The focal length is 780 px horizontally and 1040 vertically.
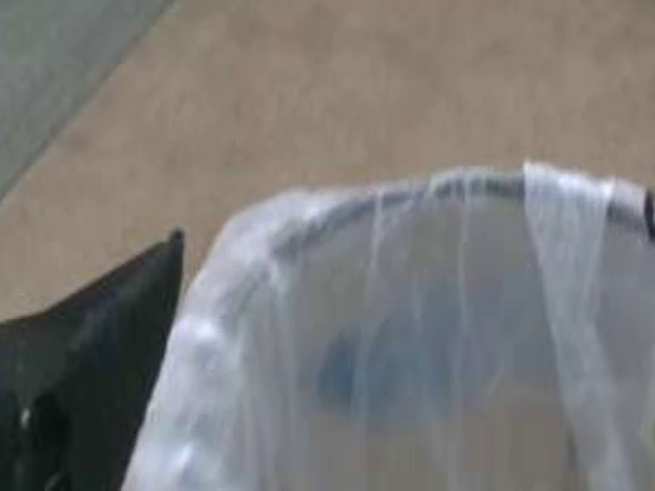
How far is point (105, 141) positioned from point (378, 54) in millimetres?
397

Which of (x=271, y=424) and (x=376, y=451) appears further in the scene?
(x=376, y=451)

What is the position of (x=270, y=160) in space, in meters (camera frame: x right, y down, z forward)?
(-0.066, -0.079, 0.980)

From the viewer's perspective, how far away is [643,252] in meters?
0.335

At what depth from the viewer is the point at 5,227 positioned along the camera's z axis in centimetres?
94.9

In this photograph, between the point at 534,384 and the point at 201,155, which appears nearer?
the point at 534,384

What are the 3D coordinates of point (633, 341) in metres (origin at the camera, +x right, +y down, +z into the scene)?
(0.142, 0.033, 0.339)

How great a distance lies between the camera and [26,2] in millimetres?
1481

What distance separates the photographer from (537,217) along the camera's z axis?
365 millimetres

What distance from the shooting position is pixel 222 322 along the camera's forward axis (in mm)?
315

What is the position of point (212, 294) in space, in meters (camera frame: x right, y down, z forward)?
(-0.045, 0.015, 0.324)

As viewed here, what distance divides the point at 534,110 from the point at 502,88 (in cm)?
6.7

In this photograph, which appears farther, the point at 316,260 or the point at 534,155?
the point at 534,155

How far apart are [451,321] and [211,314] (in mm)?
132

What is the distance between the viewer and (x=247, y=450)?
311 millimetres

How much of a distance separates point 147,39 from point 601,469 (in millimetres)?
1072

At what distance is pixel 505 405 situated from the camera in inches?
15.52

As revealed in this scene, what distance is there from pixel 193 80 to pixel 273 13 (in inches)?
8.28

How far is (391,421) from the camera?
40.7 cm

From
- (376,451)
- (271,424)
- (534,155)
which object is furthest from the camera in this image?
(534,155)

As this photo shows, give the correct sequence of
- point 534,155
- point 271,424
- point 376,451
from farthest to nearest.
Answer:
point 534,155 → point 376,451 → point 271,424

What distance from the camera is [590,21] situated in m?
1.166

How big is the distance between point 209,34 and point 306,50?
17.7 cm
